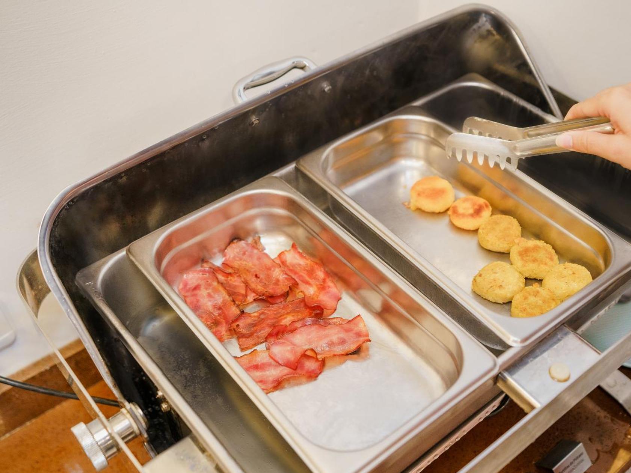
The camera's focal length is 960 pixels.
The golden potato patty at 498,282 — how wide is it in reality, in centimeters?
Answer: 4.6
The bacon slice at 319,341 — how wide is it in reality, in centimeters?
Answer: 2.9
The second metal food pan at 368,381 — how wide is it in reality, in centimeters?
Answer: 15.7
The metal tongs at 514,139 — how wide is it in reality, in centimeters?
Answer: 3.6
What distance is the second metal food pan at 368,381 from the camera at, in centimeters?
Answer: 79.7
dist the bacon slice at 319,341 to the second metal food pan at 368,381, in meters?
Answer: 0.053
